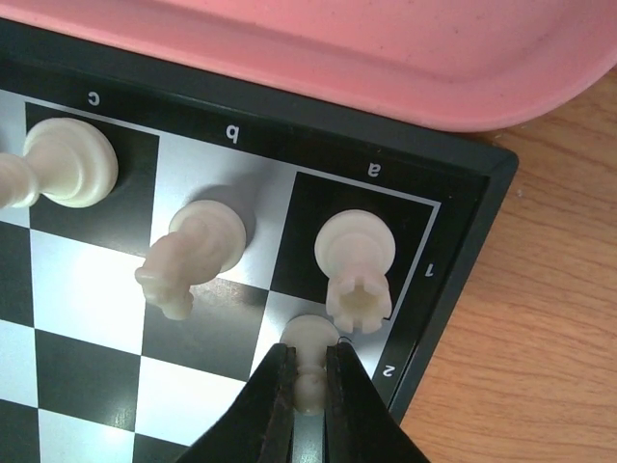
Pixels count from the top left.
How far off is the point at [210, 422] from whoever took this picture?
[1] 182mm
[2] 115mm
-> [2] 115mm
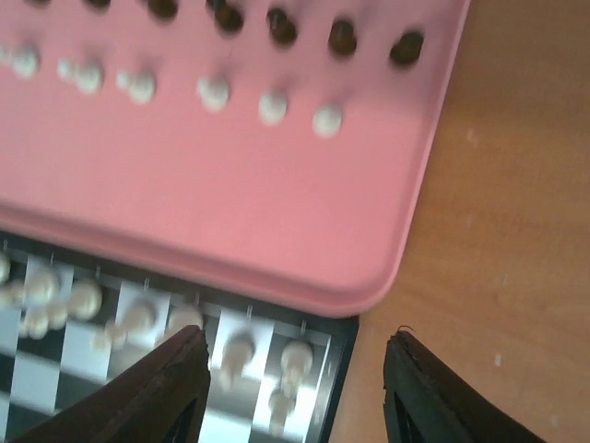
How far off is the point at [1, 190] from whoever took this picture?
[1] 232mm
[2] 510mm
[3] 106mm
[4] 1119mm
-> [1] 232mm
